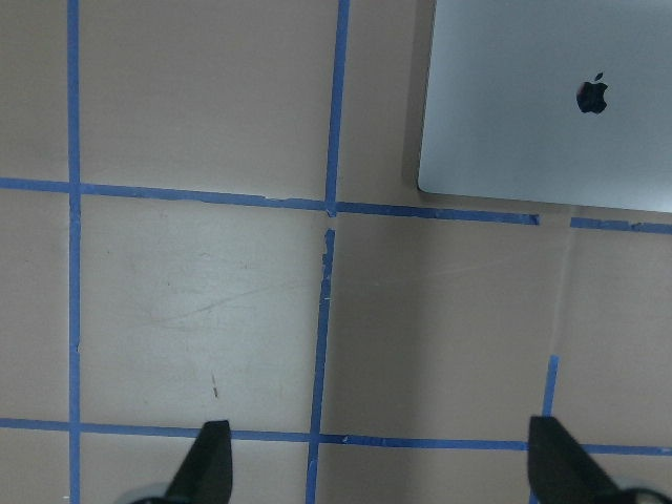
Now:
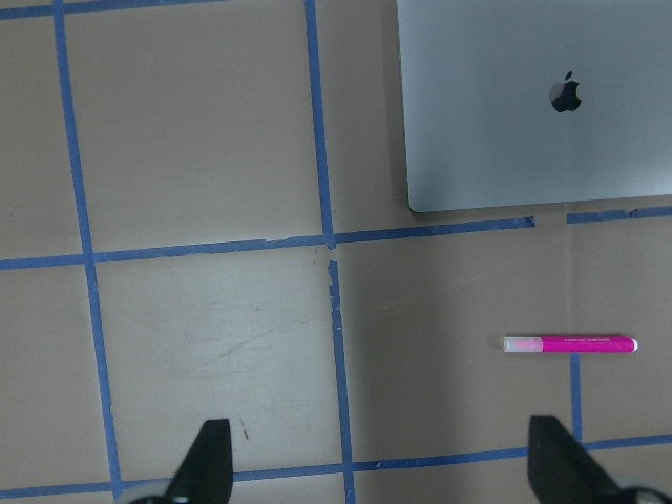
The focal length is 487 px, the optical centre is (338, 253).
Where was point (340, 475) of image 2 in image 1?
[305, 444]
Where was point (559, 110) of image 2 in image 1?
[583, 111]
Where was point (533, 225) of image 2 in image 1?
[537, 223]
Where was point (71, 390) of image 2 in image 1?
[39, 322]
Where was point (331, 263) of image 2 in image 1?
[328, 231]
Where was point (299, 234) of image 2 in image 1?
[300, 197]
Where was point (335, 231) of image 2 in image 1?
[337, 199]
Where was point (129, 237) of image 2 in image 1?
[121, 172]
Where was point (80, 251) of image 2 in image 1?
[66, 179]
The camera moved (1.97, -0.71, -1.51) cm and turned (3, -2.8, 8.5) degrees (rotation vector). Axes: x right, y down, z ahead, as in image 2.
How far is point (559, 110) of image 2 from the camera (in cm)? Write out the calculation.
Match in image 1: (583, 111)
Lens distortion: small
Corrected for the turn = (583, 111) rotated by (-3, 2.8, -8.5) degrees = (587, 99)
Shift in x = 587 - 559 = 28 px
Pixels from centre = 587 - 338 = 249 px
Depth = (focal length * move right - pixels from centre * move ahead) / shift = (487 * 1.97 - 249 * (-1.51)) / 28 = (959.39 - (-375.99)) / 28 = 1335.38 / 28 = 47.7 cm
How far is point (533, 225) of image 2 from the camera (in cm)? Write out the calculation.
Match in image 1: (537, 223)
Lens distortion: small
Corrected for the turn = (537, 223) rotated by (-3, 2.8, -8.5) degrees = (560, 217)
Shift in x = 560 - 533 = 27 px
Pixels from centre = 560 - 338 = 222 px
Depth = (focal length * move right - pixels from centre * move ahead) / shift = (487 * 1.97 - 222 * (-1.51)) / 27 = (959.39 - (-335.22)) / 27 = 1294.61 / 27 = 47.9 cm
